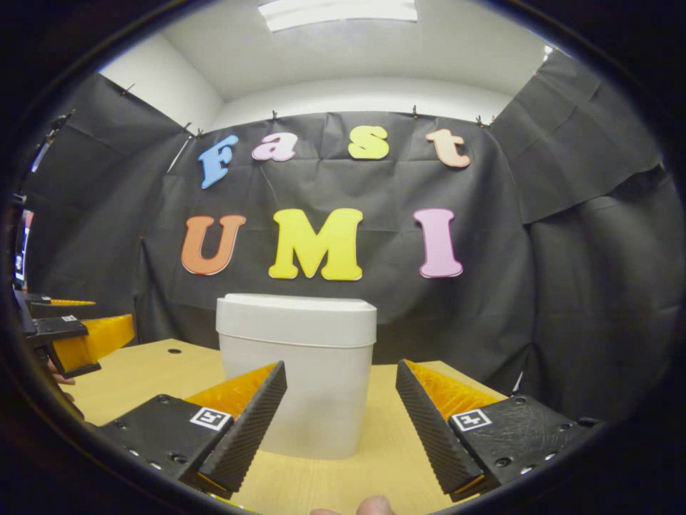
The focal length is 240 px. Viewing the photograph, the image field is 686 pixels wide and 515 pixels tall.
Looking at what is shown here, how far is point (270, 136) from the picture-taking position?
0.994 m

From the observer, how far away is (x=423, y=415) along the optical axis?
8.2 cm

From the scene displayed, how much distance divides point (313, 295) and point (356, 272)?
0.604 feet

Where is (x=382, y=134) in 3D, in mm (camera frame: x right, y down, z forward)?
(188, -676, 949)

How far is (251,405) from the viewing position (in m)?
0.082

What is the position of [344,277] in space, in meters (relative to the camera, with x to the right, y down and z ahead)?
(0.006, 0.083, 0.817)

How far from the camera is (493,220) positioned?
30.68 inches

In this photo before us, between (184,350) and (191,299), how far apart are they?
0.847 feet

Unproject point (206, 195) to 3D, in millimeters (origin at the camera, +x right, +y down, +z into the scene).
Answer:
(-669, -350, 938)

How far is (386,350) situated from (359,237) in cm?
48.8

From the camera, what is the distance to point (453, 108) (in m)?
0.973

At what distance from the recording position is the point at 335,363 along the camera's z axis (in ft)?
0.760

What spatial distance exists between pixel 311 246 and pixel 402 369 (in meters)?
0.739

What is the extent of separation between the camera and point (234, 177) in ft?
3.111

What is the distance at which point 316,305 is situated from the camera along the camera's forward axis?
0.793ft

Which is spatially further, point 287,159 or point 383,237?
point 287,159

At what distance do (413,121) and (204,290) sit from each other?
1.359 metres

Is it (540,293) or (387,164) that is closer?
(540,293)

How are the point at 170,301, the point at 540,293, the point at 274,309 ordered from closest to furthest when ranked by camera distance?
the point at 274,309 < the point at 540,293 < the point at 170,301

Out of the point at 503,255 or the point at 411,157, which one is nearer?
the point at 503,255

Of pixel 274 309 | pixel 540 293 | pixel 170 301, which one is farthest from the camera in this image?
pixel 170 301

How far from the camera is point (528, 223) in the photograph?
2.310 ft

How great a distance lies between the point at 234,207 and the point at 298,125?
0.606 metres
